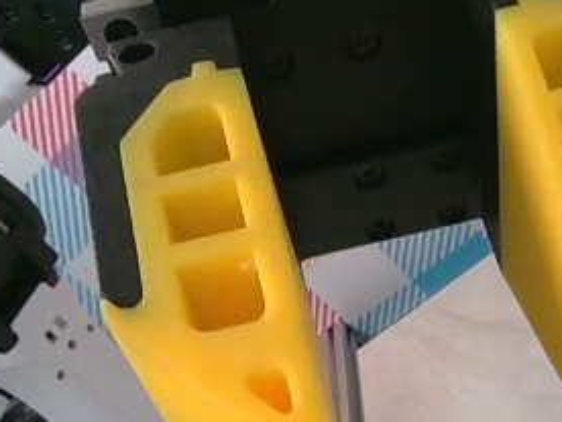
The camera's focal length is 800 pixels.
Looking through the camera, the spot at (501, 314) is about 0.680m away.
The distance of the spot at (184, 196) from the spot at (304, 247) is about 0.060m.
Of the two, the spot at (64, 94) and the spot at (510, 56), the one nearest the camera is the spot at (510, 56).
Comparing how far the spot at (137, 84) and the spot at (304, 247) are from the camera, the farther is the spot at (304, 247).
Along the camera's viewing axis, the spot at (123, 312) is 0.108m out.
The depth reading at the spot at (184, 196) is 0.115m.
